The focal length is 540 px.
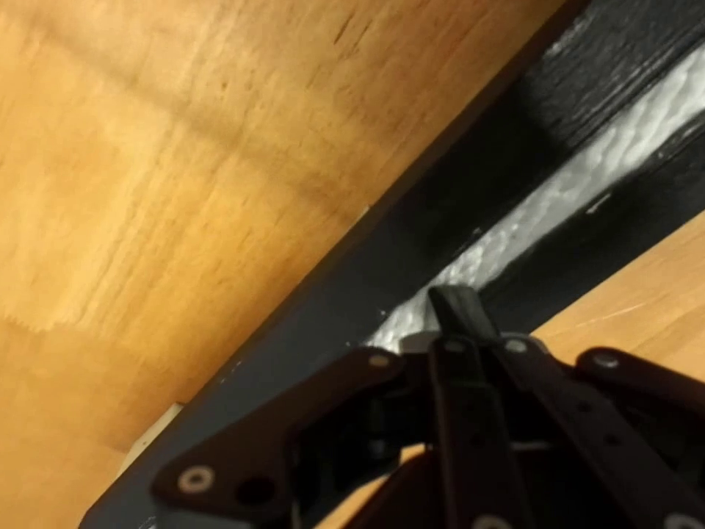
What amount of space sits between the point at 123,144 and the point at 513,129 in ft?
0.50

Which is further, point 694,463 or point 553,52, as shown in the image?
point 553,52

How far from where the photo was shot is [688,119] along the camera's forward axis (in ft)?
0.43

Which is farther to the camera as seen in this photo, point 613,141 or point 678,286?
point 678,286

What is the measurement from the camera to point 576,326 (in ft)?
0.81

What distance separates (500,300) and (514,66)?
70mm

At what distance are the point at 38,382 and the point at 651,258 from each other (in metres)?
0.32

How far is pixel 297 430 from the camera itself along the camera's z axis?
9.7 centimetres

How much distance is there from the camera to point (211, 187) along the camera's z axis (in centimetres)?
22.1

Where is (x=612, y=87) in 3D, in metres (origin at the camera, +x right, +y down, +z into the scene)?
(0.063, -0.043, 0.130)

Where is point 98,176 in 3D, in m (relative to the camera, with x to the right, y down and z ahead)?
(-0.104, -0.036, 0.222)

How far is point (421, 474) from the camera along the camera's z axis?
0.09m

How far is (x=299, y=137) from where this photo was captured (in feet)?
0.67

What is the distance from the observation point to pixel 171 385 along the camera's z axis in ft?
0.97

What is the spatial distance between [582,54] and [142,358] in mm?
249

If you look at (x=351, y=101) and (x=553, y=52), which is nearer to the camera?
(x=553, y=52)

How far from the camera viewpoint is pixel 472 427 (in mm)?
91

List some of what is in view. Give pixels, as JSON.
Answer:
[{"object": "rope", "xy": [548, 203]}]
